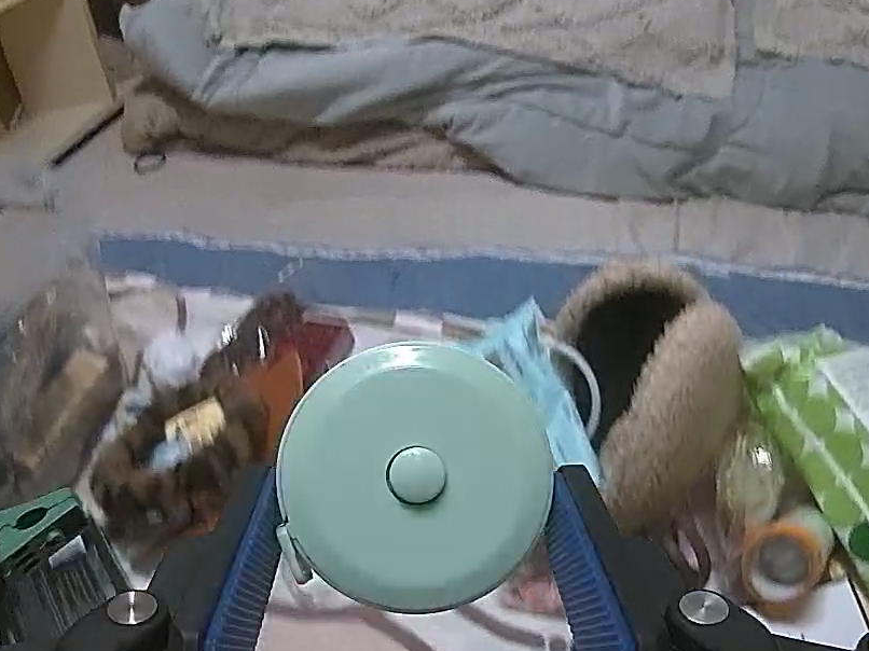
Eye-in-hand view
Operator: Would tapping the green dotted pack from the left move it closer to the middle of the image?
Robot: No
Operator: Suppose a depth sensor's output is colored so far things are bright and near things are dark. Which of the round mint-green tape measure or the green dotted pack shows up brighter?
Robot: The green dotted pack
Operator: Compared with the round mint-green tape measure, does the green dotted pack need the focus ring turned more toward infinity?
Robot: Yes
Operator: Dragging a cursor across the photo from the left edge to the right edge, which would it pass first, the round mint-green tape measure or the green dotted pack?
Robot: The round mint-green tape measure
